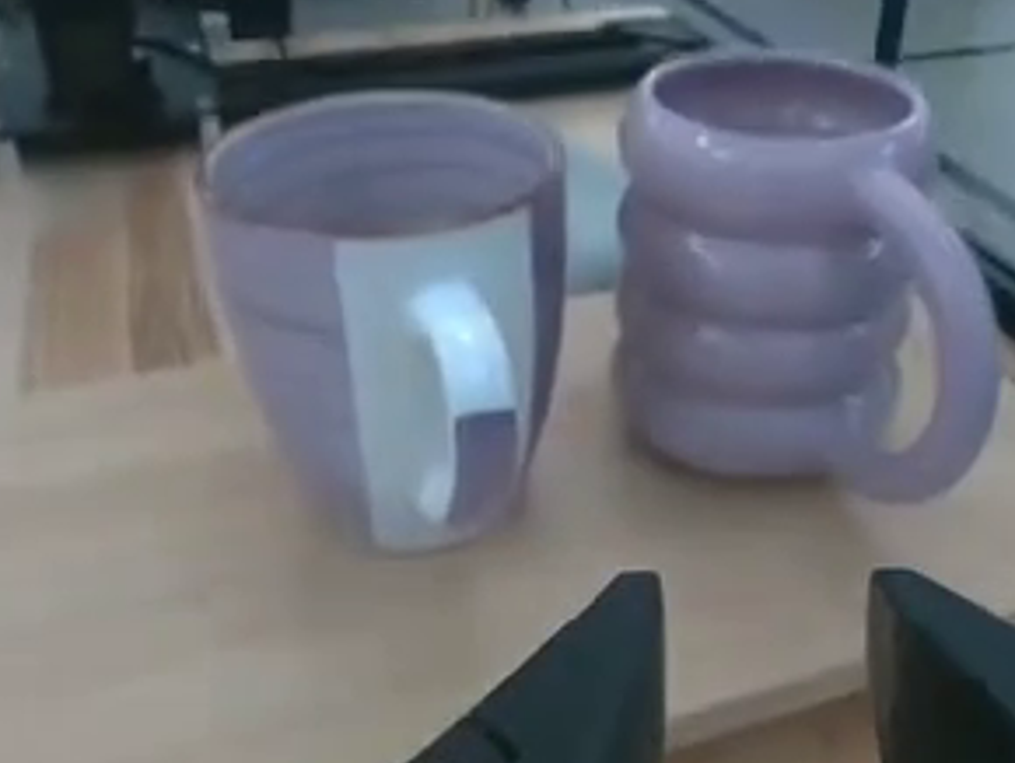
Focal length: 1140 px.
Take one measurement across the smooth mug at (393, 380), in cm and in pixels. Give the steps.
True span ≈ 12.0 cm
Opposite edges: (377, 96), (403, 551)
Span in pixels = √((403 - 377)² + (551 - 96)²) = 456 px
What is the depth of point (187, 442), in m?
0.346
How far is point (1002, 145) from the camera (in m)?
2.886
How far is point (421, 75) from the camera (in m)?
0.712
